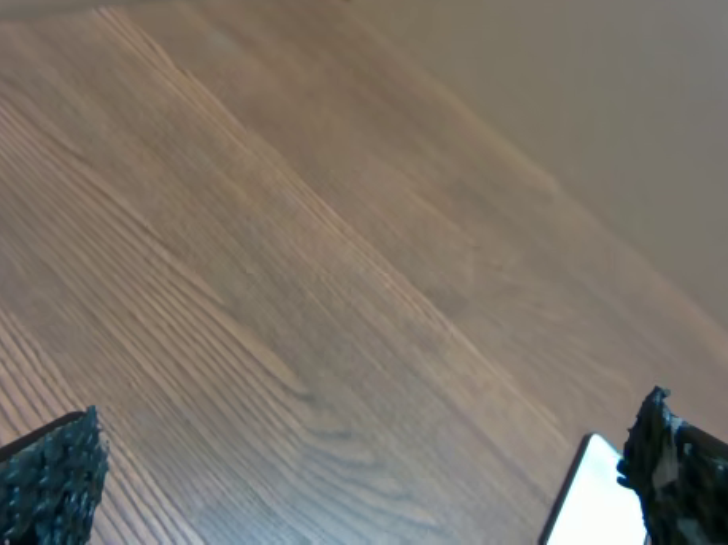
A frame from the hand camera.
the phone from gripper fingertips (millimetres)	420
